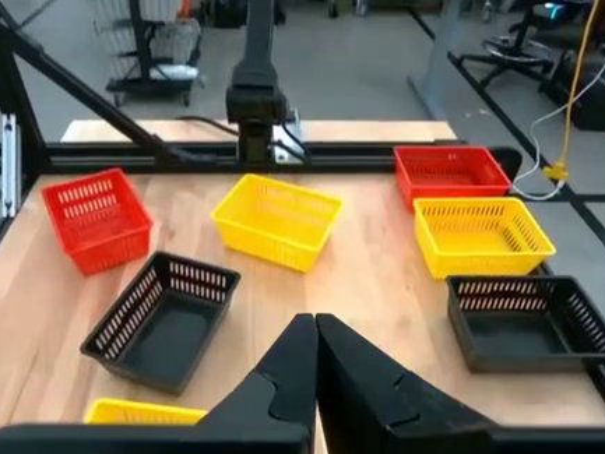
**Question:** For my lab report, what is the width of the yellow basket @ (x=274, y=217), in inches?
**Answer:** roughly 6.2in

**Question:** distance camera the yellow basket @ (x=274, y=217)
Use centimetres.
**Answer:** The depth is 66.5cm.

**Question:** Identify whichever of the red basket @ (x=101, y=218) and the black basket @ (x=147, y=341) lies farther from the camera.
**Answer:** The red basket, it's more distant.

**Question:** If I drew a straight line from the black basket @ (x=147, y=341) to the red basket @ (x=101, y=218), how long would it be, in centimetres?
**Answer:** I get 23.8cm.

